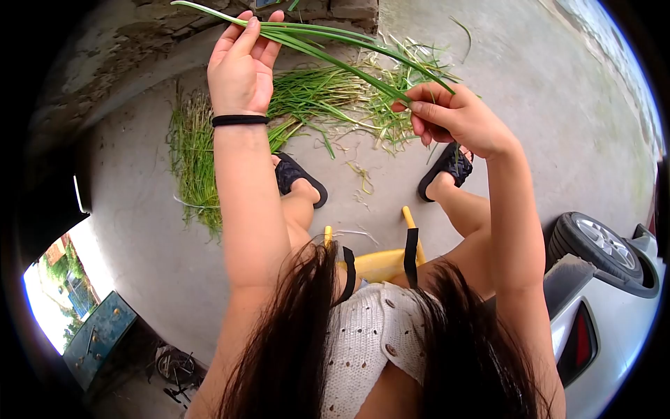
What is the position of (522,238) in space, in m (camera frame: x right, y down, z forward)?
(0.203, 0.034, 0.180)

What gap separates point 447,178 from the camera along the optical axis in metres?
0.581

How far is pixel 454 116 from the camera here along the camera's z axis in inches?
6.88

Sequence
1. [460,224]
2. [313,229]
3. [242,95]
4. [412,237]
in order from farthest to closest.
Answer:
[313,229]
[412,237]
[460,224]
[242,95]

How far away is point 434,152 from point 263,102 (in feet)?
2.060

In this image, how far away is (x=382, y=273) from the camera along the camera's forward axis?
1.797 ft

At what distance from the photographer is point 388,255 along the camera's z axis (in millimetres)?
542

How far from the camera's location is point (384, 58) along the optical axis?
55.0 cm

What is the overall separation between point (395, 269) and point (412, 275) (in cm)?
10.7

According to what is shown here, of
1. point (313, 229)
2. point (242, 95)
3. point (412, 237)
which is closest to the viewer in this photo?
point (242, 95)

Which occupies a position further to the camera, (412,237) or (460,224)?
(412,237)

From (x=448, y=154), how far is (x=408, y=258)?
365 millimetres

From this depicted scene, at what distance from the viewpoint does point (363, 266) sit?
0.545m

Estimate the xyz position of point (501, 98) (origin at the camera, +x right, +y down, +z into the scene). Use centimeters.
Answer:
(56.9, -40.0, 54.1)

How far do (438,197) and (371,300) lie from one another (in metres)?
0.399

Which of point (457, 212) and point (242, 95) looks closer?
point (242, 95)

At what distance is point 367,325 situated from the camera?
0.222 meters

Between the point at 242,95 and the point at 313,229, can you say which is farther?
the point at 313,229

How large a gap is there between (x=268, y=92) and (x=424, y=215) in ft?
2.302

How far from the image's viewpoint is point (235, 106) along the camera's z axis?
0.151m

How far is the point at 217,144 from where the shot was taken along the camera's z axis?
164 millimetres

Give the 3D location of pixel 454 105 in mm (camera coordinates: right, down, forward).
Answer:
(112, -107, 181)

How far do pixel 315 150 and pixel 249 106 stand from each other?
546 millimetres
